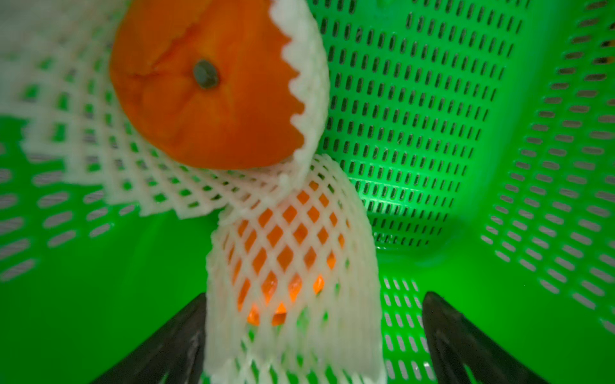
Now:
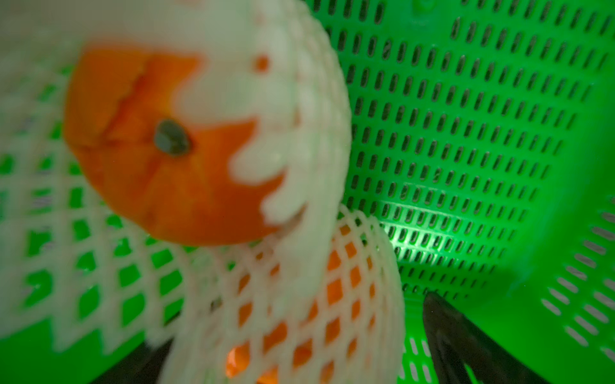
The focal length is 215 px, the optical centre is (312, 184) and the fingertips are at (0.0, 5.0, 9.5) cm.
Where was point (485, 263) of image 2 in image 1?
[439, 212]
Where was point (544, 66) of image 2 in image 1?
[472, 52]
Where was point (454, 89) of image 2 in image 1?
[410, 67]
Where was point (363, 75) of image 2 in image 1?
[341, 54]
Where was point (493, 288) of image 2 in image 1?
[446, 234]
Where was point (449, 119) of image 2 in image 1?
[407, 92]
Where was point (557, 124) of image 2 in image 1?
[484, 97]
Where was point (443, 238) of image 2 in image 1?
[406, 191]
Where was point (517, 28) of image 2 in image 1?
[452, 22]
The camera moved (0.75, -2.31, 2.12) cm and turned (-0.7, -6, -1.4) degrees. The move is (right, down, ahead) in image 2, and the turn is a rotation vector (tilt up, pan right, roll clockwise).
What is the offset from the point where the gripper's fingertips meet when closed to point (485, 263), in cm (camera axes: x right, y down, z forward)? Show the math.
In image 1: (439, 212)
Lens distortion: small
With the camera's turn undone = (439, 212) rotated by (0.7, 6, 1.4) degrees = (470, 215)
Parallax in y = 215 - 263 = -48 px
Pixels from centre = 215 - 184 = 31 px
Depth = (focal length × move down - pixels from centre × move ahead) / parallax = (215 × (-2.31) - 31 × 2.12) / (-48) = (-496.65 - 65.72) / (-48) = -562.37 / (-48) = 11.7 cm
Right of the camera ≈ 9.4 cm
Down from the camera ≈ 4.0 cm
From the fingertips = (right, down, depth) - fingertips = (9.4, 4.0, 11.7) - (0.0, 5.0, 9.5) = (9.4, -1.0, 2.2) cm
Would the fingertips close on that exact spot? no
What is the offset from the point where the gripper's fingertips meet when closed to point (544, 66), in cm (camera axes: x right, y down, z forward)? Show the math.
In image 1: (472, 52)
Lens distortion: small
With the camera's turn undone = (472, 52) rotated by (0.7, 6, 1.4) degrees = (515, 41)
Parallax in x = 515 - 544 = -29 px
Pixels from centre = 515 - 312 = 203 px
Depth = (focal length × move right - pixels from centre × move ahead) / parallax = (215 × 0.75 - 203 × 2.12) / (-29) = (161.25 - 430.36) / (-29) = -269.11 / (-29) = 9.3 cm
Right of the camera ≈ 10.0 cm
Down from the camera ≈ -4.8 cm
From the fingertips = (right, down, depth) - fingertips = (10.0, -4.8, 9.3) - (0.0, 5.0, 9.5) = (10.0, -9.8, -0.2) cm
Would the fingertips close on that exact spot? no
